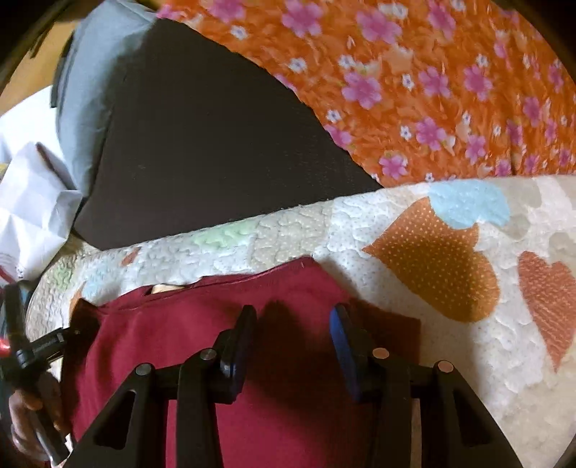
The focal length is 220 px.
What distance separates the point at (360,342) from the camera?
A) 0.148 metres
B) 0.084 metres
B
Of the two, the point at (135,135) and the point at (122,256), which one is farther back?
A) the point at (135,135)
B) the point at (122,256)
B
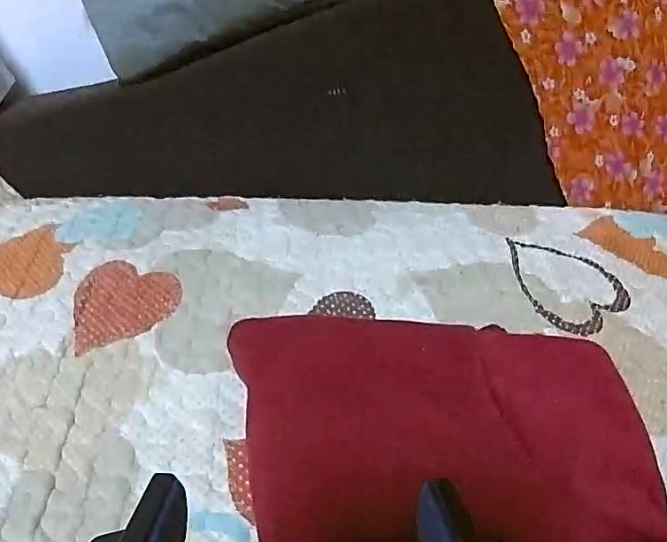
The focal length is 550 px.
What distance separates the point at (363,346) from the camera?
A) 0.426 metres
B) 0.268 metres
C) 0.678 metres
B
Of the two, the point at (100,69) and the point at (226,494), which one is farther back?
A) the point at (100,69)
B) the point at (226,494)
A
